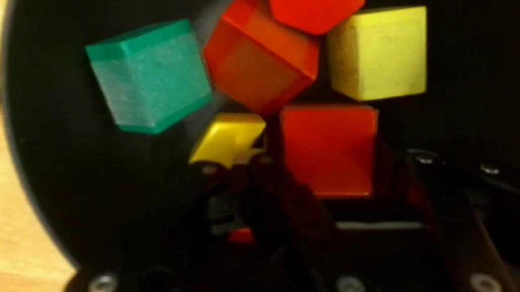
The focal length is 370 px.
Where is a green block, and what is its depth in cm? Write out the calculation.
Pixel: (158, 80)
Opposite edges: (104, 96), (202, 63)
Apparent size = sqrt((202 - 104)**2 + (96 - 63)**2) = 103 px
True size ~ 3.8 cm
Distance from the camera = focal length * true size / apparent size = 370 * 3.8 / 103 = 13.7 cm
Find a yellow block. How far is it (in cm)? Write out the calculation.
Pixel: (388, 54)
Opposite edges: (375, 9), (381, 99)
Apparent size = sqrt((381 - 375)**2 + (99 - 9)**2) = 90 px
True size ~ 3.2 cm
Distance from the camera = focal length * true size / apparent size = 370 * 3.2 / 90 = 13.2 cm
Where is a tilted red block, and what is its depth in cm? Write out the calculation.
Pixel: (259, 51)
Opposite edges: (217, 22), (299, 92)
Apparent size = sqrt((299 - 217)**2 + (92 - 22)**2) = 108 px
True size ~ 4.0 cm
Distance from the camera = focal length * true size / apparent size = 370 * 4.0 / 108 = 13.7 cm
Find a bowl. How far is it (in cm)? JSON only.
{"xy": [507, 54], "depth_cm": 13.2}
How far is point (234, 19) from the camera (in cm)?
13.3
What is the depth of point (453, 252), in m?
0.076
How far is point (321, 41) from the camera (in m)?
0.171
